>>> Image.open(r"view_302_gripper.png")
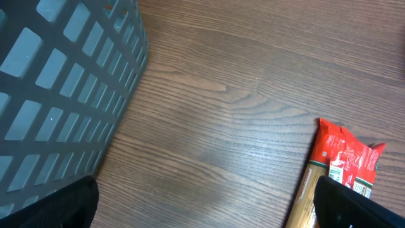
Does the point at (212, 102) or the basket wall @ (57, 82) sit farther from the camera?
point at (212, 102)
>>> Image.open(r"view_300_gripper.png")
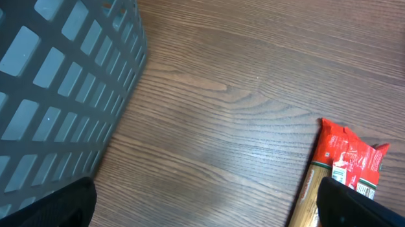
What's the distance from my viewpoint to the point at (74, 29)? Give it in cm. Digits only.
14.1
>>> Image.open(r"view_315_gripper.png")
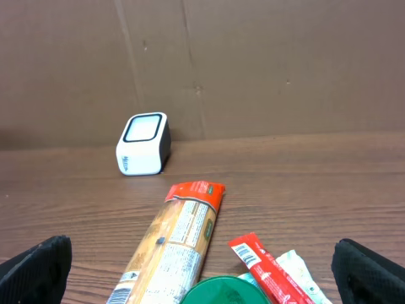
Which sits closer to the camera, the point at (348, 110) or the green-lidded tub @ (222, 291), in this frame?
green-lidded tub @ (222, 291)
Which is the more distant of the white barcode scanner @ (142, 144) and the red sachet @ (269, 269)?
white barcode scanner
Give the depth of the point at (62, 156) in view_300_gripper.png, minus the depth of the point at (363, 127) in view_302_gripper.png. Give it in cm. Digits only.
-12.3
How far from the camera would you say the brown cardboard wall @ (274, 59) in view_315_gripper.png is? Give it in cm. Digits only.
54.5
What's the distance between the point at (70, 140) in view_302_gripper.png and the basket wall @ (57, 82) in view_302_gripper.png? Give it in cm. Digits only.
6.3
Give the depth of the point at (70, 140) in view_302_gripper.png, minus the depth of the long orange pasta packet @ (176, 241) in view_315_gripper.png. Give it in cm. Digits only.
-12.9
